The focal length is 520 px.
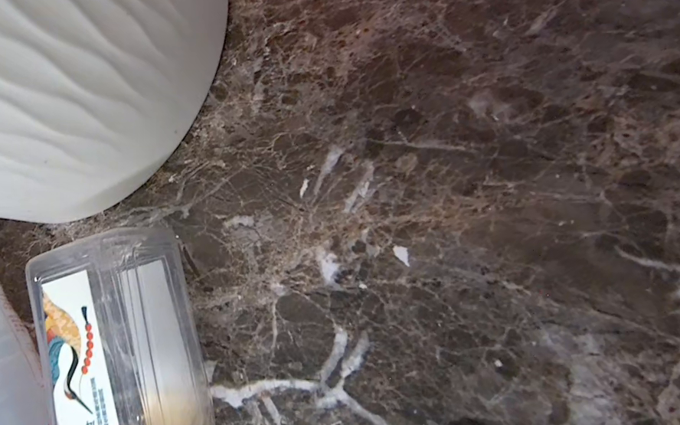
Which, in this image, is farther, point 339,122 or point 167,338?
point 339,122

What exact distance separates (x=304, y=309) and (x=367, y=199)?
53 mm

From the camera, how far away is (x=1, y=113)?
0.517 ft

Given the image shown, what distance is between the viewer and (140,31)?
0.644 ft

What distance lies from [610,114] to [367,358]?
0.124 metres

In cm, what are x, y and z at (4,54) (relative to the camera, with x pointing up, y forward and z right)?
(4.8, 14.3, -10.8)

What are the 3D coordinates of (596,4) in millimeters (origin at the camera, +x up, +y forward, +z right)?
(77, 233, 95)

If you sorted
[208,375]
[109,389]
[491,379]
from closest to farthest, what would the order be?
1. [109,389]
2. [491,379]
3. [208,375]

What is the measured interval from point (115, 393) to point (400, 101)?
165 mm

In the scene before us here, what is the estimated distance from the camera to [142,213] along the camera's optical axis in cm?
26.6

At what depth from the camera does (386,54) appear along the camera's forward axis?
0.248 metres

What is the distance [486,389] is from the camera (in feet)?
0.726

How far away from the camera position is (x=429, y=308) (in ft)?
0.752

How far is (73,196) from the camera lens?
232 millimetres

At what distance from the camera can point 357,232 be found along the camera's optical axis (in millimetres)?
239

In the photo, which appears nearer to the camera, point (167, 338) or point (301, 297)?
point (167, 338)

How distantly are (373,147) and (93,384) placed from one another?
150mm

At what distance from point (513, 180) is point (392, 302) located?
0.064 meters

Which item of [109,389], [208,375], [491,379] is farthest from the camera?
[208,375]

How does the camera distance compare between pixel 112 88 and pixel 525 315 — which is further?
pixel 525 315

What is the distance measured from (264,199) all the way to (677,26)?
16.5 centimetres

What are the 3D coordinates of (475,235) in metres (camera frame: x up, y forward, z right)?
(-0.007, 0.230, 0.049)

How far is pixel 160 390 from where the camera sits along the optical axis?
19.6 cm
